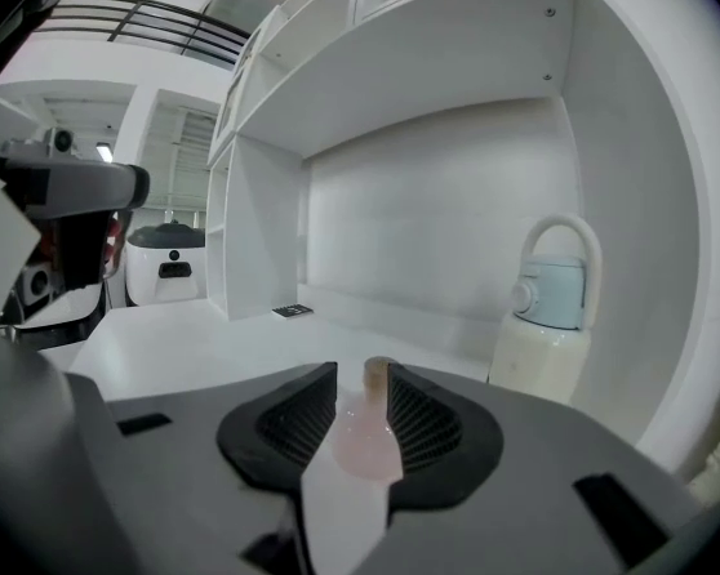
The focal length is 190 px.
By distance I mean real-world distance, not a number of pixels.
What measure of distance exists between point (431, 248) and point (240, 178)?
509 millimetres

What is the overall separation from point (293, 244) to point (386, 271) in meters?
0.317

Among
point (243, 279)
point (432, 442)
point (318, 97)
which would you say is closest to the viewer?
point (432, 442)

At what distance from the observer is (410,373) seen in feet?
0.323

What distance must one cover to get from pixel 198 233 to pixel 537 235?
1.260 metres

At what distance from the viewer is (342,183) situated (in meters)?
0.508

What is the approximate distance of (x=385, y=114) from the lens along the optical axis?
0.334m

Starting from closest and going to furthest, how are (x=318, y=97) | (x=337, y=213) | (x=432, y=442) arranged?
(x=432, y=442) → (x=318, y=97) → (x=337, y=213)

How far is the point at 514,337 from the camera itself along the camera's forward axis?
137mm

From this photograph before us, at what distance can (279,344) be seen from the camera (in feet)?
1.217

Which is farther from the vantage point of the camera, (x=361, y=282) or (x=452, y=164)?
(x=361, y=282)

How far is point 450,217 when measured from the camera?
0.351 m

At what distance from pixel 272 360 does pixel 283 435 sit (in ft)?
0.920

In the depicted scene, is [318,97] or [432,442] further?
[318,97]

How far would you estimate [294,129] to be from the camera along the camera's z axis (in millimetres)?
393

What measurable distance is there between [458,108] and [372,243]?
14.48 inches

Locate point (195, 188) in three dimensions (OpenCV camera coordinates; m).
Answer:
(-3.681, -2.133, 3.247)

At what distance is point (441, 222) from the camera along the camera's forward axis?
363 millimetres

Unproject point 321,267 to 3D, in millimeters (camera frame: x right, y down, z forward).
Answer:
(-118, -62, 595)

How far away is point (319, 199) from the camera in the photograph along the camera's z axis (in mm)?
574

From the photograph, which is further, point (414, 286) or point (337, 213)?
point (337, 213)

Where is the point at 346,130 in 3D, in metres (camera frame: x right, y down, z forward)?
(-0.036, -0.398, 0.407)

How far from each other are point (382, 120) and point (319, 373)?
509 millimetres
